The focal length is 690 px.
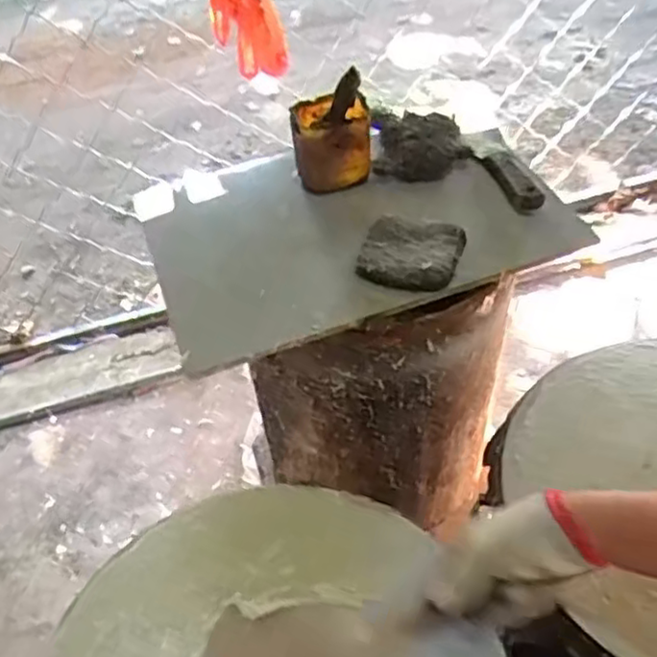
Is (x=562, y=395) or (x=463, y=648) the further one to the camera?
(x=562, y=395)

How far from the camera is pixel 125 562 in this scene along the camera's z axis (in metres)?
0.638

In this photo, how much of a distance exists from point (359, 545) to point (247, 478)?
981 mm

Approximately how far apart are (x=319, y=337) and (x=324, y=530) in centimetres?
20.1

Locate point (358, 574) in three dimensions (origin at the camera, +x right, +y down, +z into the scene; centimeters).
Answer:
(2.7, 22.1, 60.9)

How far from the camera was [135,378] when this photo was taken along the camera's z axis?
1900 millimetres

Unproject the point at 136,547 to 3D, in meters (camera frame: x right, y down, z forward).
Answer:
(-0.185, 0.211, 0.647)

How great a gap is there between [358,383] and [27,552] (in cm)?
117.1

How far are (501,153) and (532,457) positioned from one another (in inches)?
15.59

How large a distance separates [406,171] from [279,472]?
1.722 feet

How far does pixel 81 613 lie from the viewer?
60.2 centimetres

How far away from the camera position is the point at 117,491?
169.9cm

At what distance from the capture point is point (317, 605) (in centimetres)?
59.6

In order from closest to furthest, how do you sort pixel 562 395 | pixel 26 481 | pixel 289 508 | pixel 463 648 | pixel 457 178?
pixel 463 648
pixel 289 508
pixel 562 395
pixel 457 178
pixel 26 481

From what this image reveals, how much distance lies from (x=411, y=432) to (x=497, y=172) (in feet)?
1.126

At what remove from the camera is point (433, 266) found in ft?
2.465

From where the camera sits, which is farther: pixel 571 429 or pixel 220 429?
pixel 220 429

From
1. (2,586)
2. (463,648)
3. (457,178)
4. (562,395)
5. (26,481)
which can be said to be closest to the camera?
(463,648)

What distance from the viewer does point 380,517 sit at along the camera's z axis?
65.2 centimetres

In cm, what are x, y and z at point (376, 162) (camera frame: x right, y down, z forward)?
(6.1, -21.4, 89.8)

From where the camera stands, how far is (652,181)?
104.76 inches

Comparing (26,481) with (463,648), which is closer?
(463,648)

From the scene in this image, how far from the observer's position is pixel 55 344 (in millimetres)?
2188
